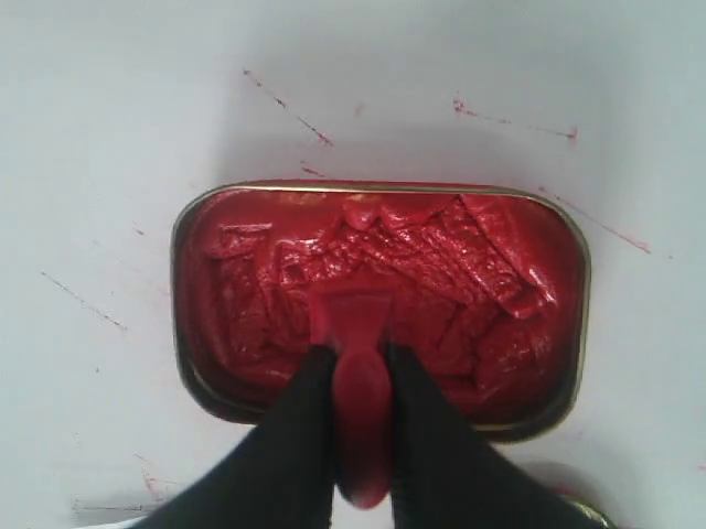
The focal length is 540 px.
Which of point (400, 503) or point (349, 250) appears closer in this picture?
point (400, 503)

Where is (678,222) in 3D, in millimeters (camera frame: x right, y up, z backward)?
(107, 6, -179)

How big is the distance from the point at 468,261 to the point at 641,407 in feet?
0.267

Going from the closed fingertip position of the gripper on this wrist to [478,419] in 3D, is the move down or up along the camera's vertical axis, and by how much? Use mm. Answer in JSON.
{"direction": "down", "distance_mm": 28}

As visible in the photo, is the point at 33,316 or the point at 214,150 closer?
the point at 214,150

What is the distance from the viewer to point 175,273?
7.41 inches

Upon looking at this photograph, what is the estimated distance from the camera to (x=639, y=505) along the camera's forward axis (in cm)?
19.7

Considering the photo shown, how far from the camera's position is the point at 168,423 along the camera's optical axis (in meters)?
0.217

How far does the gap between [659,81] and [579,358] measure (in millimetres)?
92

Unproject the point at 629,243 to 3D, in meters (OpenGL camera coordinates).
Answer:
(0.092, -0.001, -0.182)

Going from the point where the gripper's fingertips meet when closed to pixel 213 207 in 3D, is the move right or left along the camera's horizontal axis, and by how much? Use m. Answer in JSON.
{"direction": "left", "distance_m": 0.048}

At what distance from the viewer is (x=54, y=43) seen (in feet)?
0.651

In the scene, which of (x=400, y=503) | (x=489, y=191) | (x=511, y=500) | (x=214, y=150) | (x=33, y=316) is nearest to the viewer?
(x=511, y=500)

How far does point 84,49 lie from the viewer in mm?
198

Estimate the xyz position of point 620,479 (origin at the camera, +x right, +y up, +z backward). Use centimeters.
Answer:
(9.6, -8.6, -19.6)

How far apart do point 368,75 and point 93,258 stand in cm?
12.5

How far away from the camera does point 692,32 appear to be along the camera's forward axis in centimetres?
17.1

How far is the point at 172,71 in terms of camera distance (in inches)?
7.67

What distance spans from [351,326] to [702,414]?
14.9cm

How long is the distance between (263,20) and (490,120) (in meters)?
0.085

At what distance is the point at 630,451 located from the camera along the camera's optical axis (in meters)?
0.194

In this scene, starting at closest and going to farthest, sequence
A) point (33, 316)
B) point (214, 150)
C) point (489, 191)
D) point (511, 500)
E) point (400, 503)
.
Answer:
point (511, 500), point (400, 503), point (489, 191), point (214, 150), point (33, 316)

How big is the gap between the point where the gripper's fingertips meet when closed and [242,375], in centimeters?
8.9

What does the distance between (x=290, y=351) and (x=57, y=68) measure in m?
0.133

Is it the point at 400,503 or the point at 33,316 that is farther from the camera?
the point at 33,316

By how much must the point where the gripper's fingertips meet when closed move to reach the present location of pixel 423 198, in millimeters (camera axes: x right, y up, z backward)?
(22, 45, -57)

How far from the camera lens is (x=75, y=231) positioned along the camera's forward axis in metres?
0.209
